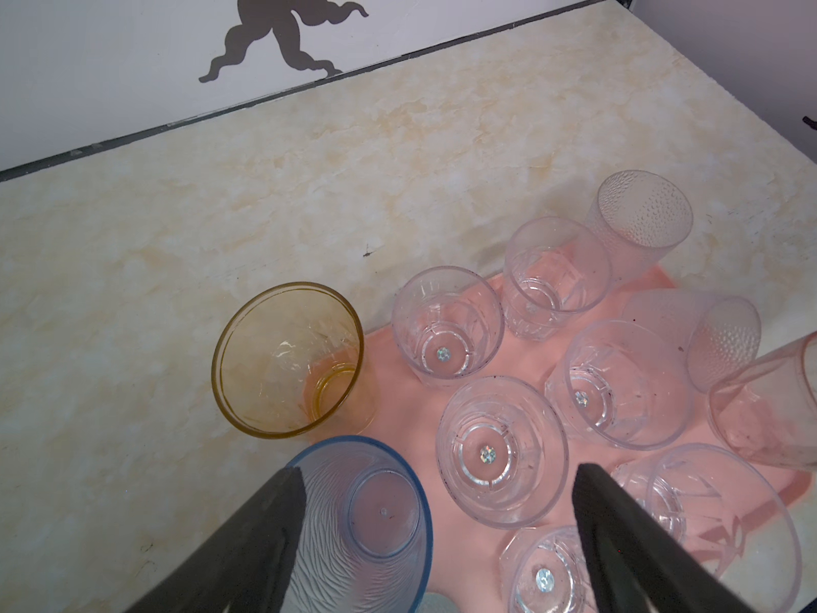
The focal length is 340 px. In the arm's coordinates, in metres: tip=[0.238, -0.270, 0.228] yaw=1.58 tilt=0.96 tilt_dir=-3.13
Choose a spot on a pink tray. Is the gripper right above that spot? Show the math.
Pink tray: pixel (468, 545)
Going straight down, the gripper lands at: (434, 489)
Error right in the picture ≈ 0.026 m
Error up in the picture ≈ -0.036 m
Picture right, in the arm's axes = (cos(yaw), sin(yaw)) = (cos(1.58), sin(1.58)) = (-0.009, 1.000)
Picture up, in the arm's axes = (-sin(yaw), cos(yaw)) = (-1.000, -0.009)
Move = error right * picture right + error up * picture up = 0.026 * (-0.009, 1.000) + (-0.036) * (-1.000, -0.009) = (0.036, 0.026) m
Target = tip + move = (0.238, -0.270) + (0.036, 0.026) = (0.274, -0.244) m
Distance to move = sqrt(0.036^2 + 0.026^2) = 0.044 m
Lined up (within 0.02 m)? 0.044 >= 0.02, so no
